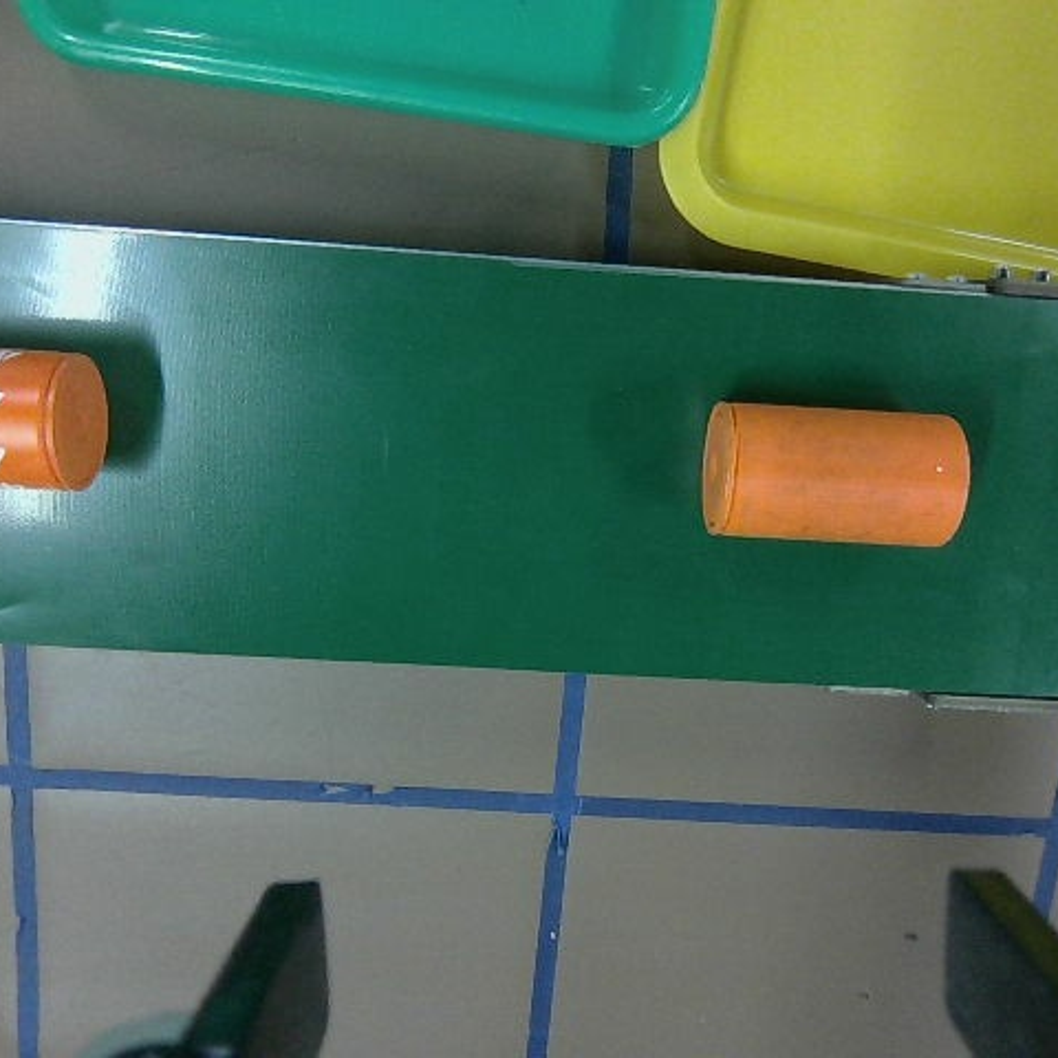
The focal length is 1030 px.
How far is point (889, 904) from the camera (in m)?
0.494
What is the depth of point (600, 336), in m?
0.358
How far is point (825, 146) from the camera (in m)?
0.409
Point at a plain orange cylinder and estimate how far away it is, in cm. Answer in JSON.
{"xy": [836, 474], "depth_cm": 33.8}
